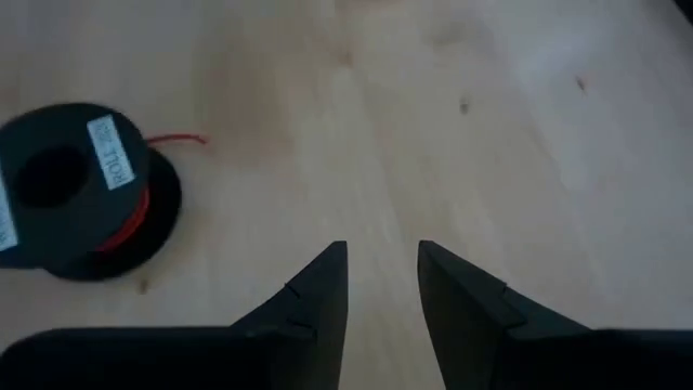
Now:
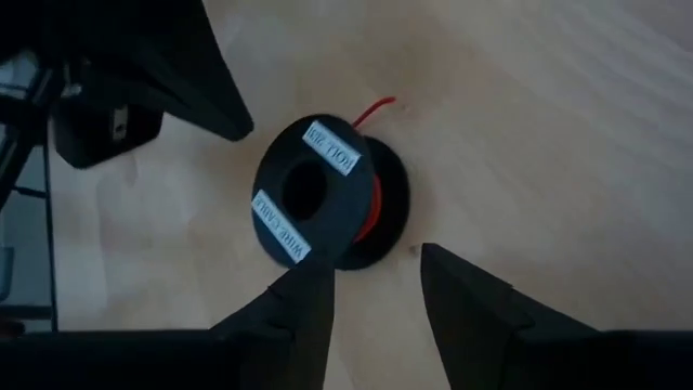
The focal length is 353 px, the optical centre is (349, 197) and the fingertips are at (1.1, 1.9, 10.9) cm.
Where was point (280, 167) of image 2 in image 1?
[37, 139]
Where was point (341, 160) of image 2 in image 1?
[114, 172]
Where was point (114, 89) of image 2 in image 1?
out of view
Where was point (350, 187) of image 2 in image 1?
[107, 203]
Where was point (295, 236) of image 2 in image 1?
[6, 222]
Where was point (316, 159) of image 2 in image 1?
[87, 153]
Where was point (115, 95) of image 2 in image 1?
out of view
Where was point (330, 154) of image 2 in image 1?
[107, 159]
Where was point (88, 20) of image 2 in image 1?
out of view
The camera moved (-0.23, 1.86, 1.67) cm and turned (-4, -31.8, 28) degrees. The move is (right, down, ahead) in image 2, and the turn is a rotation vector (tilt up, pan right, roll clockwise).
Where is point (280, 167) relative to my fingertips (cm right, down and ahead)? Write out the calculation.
In image 1: (37, 139)
Lens distortion: small
With the camera's turn undone = (37, 139) rotated by (4, 31.8, -28) degrees = (285, 207)
Disparity in y = 207 - 167 = 40 px
Pixels from centre = 207 - 197 = 10 px
Depth = (focal length * move down - pixels from centre * move ahead) / disparity = (353 * 1.86 - 10 * 1.67) / 40 = (656.58 - 16.7) / 40 = 639.88 / 40 = 16.0 cm
Right of the camera = (x - centre x) * depth / focal length = (280 - 349) * 16.0 / 353 = -3.1 cm
Down from the camera = (y - centre y) * depth / focal length = (167 - 197) * 16.0 / 353 = -1.4 cm
Offset = (right, down, depth) - fingertips = (-3.1, -1.4, 16.0) - (1.1, 1.9, 10.9) = (-4.2, -3.3, 5.1) cm
Would the fingertips close on that exact spot? no
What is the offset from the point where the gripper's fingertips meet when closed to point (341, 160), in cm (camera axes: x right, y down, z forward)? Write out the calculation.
In image 1: (114, 172)
Lens distortion: small
With the camera's turn undone = (114, 172) rotated by (4, 31.8, -28) degrees = (339, 205)
Disparity in y = 205 - 160 = 45 px
Pixels from centre = 205 - 197 = 8 px
Depth = (focal length * move down - pixels from centre * move ahead) / disparity = (353 * 1.86 - 8 * 1.67) / 45 = (656.58 - 13.36) / 45 = 643.22 / 45 = 14.3 cm
Right of the camera = (x - centre x) * depth / focal length = (341 - 349) * 14.3 / 353 = -0.3 cm
Down from the camera = (y - centre y) * depth / focal length = (160 - 197) * 14.3 / 353 = -1.5 cm
Offset = (right, down, depth) - fingertips = (-0.3, -1.5, 14.3) - (1.1, 1.9, 10.9) = (-1.4, -3.4, 3.4) cm
Would the fingertips close on that exact spot? no
